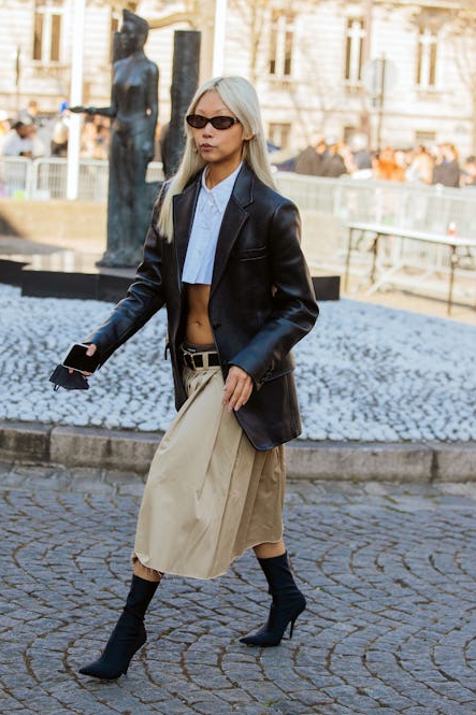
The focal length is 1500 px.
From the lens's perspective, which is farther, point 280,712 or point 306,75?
point 306,75

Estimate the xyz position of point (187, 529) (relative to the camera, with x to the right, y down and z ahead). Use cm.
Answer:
(-16, 53, 465)

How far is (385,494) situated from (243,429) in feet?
10.2

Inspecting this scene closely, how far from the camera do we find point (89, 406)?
8288mm

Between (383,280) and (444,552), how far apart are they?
10.2 metres

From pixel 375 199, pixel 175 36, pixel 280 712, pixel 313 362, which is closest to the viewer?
pixel 280 712

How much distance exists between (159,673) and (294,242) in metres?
1.46

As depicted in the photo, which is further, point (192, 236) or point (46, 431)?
point (46, 431)

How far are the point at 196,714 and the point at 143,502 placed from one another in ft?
2.26

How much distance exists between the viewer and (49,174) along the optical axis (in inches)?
863

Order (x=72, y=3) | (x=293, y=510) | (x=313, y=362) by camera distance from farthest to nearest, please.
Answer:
(x=72, y=3)
(x=313, y=362)
(x=293, y=510)

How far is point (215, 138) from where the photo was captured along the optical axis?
468 cm

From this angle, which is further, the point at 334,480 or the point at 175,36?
the point at 175,36

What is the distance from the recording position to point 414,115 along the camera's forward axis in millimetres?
54060

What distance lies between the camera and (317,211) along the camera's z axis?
66.1 ft

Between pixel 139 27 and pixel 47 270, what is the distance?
2583mm

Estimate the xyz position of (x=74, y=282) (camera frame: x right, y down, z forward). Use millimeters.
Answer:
(-1360, -627, 12508)

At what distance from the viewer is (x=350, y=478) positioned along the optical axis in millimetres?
7940

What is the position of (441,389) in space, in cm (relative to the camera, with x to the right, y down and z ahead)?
(131, 21, 966)

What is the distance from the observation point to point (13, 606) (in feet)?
17.8

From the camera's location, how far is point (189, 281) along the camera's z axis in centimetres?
477

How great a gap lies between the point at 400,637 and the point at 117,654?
1169 millimetres

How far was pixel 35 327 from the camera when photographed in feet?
34.8
